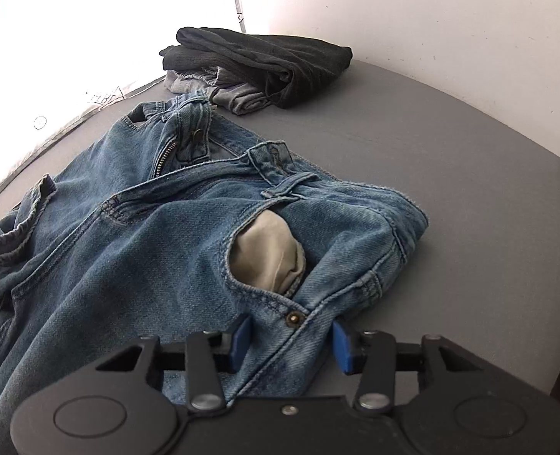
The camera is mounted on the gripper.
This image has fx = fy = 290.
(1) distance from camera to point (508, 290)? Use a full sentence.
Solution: The distance between the camera and point (508, 290) comes out to 15.7 cm.
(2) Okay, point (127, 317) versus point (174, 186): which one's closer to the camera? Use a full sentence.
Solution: Point (127, 317) and point (174, 186) differ in depth, and the closer of them is point (127, 317).
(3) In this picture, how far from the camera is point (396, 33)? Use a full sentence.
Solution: Point (396, 33) appears at a camera distance of 36.2 cm.
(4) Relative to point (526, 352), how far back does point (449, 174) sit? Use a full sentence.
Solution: Point (449, 174) is more remote from the camera than point (526, 352) by 11.5 cm.
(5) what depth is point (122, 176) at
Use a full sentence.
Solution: The estimated depth of point (122, 176) from the camera is 22.6 cm.
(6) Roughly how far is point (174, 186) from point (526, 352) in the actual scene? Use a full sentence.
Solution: The distance from point (174, 186) to point (526, 352) is 28.7 cm.
